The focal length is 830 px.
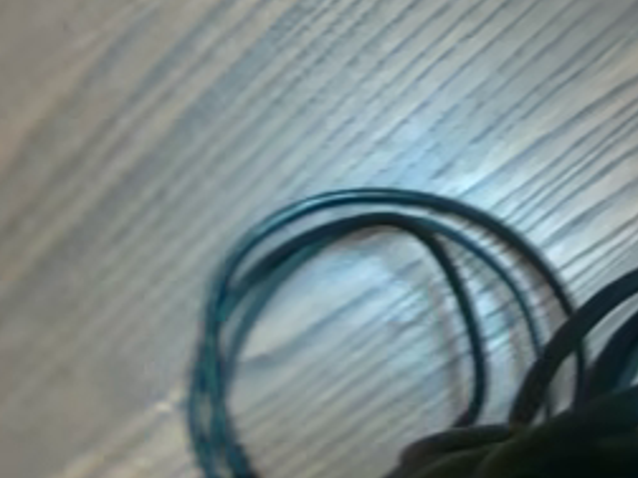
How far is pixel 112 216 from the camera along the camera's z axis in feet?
0.99

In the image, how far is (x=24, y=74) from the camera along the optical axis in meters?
0.32

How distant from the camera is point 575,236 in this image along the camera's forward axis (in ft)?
0.92

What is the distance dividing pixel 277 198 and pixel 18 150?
97mm

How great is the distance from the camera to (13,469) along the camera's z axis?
0.947 ft

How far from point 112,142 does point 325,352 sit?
0.11 m

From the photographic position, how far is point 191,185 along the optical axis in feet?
0.98

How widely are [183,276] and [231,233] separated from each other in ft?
0.07

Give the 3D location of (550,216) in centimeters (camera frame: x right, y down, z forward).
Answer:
(8.1, -0.8, 28.3)

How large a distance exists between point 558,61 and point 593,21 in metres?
0.02

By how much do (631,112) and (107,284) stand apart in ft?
0.64

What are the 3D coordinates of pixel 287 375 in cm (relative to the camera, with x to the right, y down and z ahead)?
(-1.0, 4.7, 28.3)

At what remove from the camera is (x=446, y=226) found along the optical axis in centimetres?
28.6

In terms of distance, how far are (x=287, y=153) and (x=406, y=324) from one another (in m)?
0.07

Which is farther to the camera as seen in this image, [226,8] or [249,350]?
[226,8]

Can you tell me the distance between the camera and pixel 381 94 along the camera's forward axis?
0.30 m

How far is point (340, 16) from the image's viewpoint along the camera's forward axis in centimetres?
30.6

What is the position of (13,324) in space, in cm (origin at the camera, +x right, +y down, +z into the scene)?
(-10.6, 3.0, 29.8)

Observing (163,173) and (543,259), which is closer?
(543,259)

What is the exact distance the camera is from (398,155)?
0.962 ft

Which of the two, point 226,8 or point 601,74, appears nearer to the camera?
point 601,74
